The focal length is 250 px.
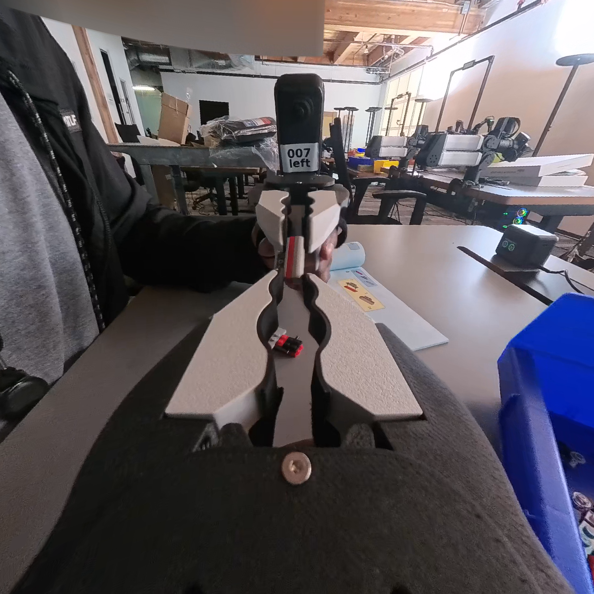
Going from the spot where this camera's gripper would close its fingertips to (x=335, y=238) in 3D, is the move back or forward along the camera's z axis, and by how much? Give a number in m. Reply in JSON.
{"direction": "forward", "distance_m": 0.109}

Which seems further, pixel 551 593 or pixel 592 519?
pixel 592 519

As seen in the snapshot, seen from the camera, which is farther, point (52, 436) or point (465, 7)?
point (465, 7)

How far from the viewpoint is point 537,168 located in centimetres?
118.3

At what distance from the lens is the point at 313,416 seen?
203mm

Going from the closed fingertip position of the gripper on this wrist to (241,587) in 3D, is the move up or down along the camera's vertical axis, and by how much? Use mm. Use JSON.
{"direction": "down", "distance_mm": 58}

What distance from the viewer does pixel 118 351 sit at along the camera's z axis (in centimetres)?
26.0

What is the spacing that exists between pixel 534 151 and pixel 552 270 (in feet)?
14.682

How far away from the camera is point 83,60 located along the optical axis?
4.024m

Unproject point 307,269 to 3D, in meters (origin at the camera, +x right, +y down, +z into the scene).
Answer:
(0.010, -0.027, 0.239)

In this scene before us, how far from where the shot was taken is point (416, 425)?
63 millimetres

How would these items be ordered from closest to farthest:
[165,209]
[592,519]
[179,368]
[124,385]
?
[179,368] → [592,519] → [124,385] → [165,209]

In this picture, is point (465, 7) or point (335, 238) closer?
point (335, 238)

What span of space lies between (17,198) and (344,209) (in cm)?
25.6

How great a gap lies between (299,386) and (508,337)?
255 mm

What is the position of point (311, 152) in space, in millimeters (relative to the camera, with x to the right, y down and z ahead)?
(14, -148, 256)

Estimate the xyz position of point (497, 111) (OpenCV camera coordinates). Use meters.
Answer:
(3.027, -2.802, 3.771)

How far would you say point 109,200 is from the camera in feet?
1.051

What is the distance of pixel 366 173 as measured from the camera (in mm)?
2268

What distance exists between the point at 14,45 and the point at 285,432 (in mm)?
374

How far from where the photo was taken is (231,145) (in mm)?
1612

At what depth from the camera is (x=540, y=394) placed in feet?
0.547

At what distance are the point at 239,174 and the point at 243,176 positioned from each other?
2.974 meters

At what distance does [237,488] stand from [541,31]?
564.0 centimetres

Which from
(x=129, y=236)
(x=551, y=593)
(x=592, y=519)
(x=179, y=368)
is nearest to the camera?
(x=551, y=593)

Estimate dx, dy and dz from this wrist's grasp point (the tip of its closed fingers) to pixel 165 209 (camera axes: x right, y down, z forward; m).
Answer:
(-0.200, -0.120, 0.228)

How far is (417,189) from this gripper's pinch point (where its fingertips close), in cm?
170.5
